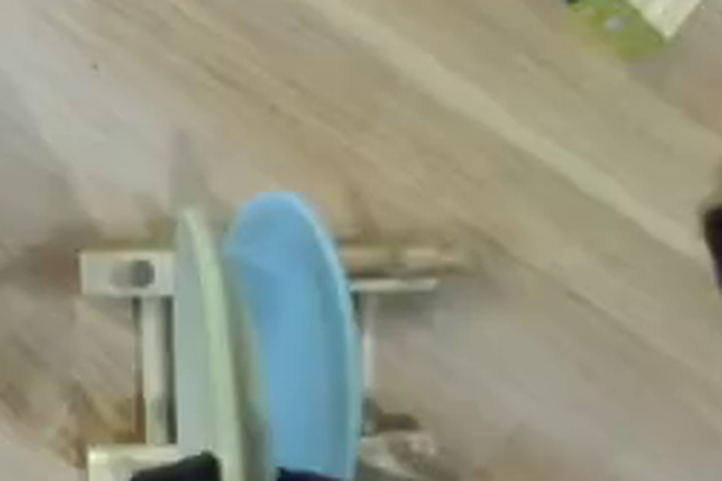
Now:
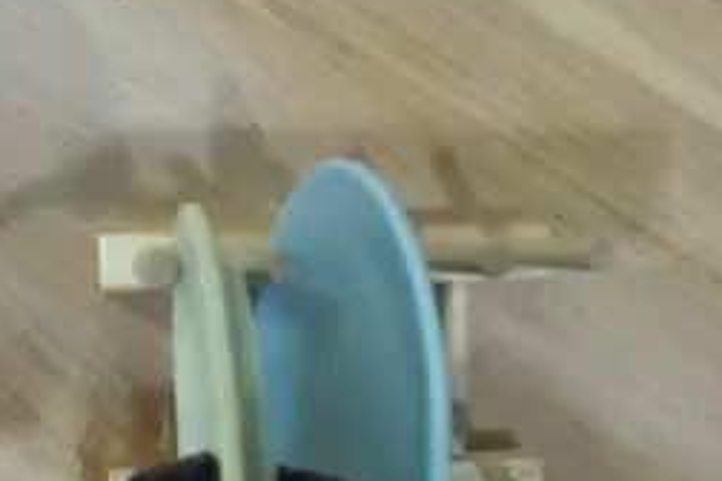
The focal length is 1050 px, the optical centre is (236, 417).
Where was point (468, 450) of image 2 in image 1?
[377, 429]
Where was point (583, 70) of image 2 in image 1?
[458, 128]
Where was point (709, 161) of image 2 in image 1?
[559, 201]
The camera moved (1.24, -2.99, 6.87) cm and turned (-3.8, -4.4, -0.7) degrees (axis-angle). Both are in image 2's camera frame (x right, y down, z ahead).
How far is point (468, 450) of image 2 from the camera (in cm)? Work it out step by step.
In image 1: (377, 429)
Lens distortion: small
Without the rotation = (377, 429) rotated by (3.8, 4.4, 0.7) degrees = (461, 361)
Parallax in y = 361 - 450 = -89 px
Pixels from centre = 361 - 417 = -56 px
Depth = (focal length · move down - pixels from centre · move ahead) / parallax = (1050 · (-2.99) - (-56) · 6.87) / (-89) = (-3139.5 - (-384.72)) / (-89) = -2754.78 / (-89) = 31.0 cm
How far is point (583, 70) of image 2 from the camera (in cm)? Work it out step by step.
In image 1: (458, 128)
Lens distortion: small
Without the rotation = (458, 128) rotated by (3.8, 4.4, 0.7) degrees = (554, 48)
Parallax in x = 554 - 583 = -29 px
Pixels from centre = 554 - 236 = 318 px
Depth = (focal length · move right - pixels from centre · move ahead) / parallax = (1050 · 1.24 - 318 · 6.87) / (-29) = (1302 - 2184.66) / (-29) = -882.66 / (-29) = 30.4 cm
